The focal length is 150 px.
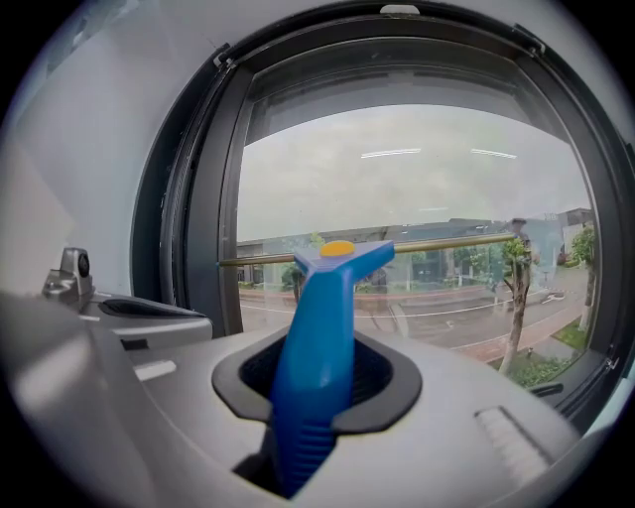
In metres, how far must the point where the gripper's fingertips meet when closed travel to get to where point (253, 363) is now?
0.055

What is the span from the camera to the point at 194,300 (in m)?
0.164

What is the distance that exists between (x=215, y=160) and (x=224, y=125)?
3.20 inches

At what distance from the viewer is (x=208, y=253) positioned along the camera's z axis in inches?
7.57

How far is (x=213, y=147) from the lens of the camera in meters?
0.187

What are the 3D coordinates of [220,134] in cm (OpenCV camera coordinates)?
(-17.6, -20.7, 19.5)

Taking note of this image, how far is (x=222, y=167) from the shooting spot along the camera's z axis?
0.696ft

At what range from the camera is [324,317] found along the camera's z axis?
74mm

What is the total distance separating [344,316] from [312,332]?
19 millimetres

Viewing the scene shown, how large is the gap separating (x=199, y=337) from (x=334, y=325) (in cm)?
11.0

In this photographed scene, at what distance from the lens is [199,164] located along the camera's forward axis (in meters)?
0.168

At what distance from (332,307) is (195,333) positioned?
0.355ft

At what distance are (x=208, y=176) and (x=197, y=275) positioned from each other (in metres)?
0.151

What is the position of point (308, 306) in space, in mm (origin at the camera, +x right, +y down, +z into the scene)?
(-7, 31, 81)

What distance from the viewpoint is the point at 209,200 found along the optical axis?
0.633ft

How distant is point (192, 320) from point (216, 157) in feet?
0.817

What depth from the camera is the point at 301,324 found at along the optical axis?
7.6cm

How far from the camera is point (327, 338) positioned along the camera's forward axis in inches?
2.68

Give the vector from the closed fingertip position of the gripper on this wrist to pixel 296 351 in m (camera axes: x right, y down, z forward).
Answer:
(-0.005, -0.002, -0.039)

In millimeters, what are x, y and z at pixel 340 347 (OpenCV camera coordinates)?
(10, 47, 66)
